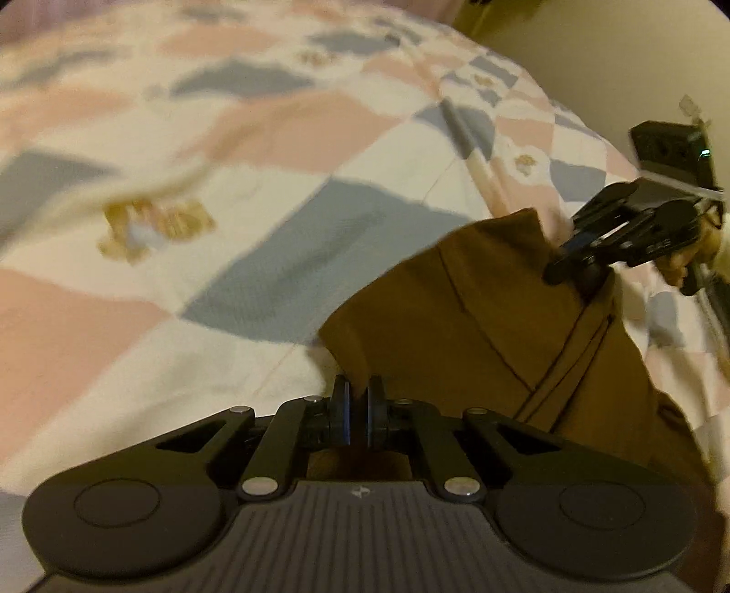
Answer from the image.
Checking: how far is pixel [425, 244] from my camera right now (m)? Depth: 0.205m.
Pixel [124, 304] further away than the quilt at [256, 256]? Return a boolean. false
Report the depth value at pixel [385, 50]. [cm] Somewhere near 42.1cm.
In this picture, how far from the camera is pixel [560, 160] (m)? Estimated at 0.448m.
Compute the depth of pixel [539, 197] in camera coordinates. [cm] The depth is 31.8cm.
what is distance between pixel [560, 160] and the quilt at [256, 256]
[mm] My estimate is 507mm.
